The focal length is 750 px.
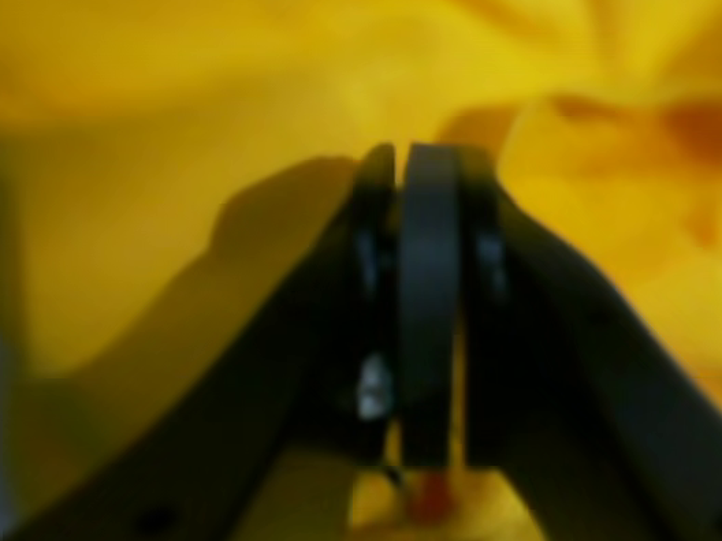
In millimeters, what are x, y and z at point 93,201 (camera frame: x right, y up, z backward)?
(-48, 13, -143)

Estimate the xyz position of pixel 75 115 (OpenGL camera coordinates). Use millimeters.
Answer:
(-51, 29, -143)

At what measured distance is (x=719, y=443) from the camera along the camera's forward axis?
62 mm

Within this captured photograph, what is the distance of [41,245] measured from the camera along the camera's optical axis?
0.472ft

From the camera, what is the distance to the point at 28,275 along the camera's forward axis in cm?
14.4

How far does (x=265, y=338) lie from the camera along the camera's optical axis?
81 mm

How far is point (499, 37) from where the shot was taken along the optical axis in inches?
5.71

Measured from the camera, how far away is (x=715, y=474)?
0.059 meters

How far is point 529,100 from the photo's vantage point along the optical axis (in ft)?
0.476

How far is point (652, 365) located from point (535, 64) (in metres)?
0.090

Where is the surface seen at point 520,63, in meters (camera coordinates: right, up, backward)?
(0.032, 0.041, -0.145)

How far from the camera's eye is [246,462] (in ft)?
0.213

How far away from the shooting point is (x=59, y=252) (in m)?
0.144
